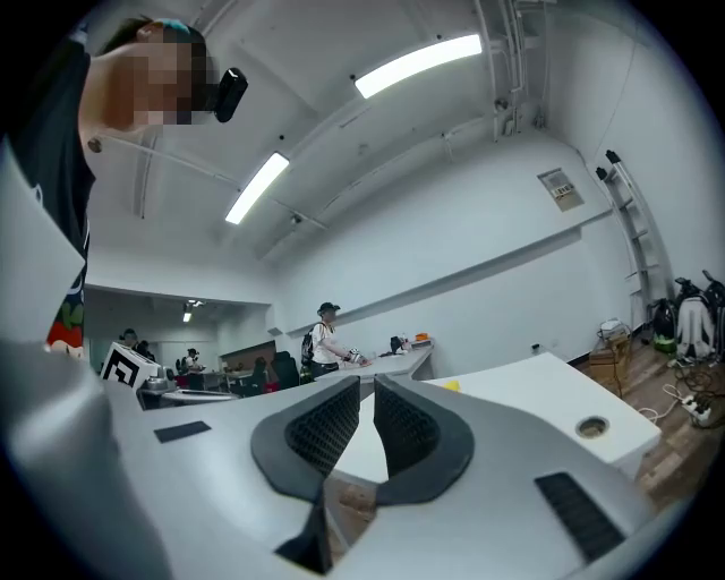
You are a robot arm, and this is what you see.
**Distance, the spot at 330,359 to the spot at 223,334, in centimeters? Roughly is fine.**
641 centimeters

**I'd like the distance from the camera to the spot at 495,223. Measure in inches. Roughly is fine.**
64 inches

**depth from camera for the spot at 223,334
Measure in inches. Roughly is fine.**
218 inches

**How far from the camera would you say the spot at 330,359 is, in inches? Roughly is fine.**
73 inches

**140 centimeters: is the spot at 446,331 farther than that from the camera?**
Yes

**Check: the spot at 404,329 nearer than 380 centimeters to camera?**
Yes

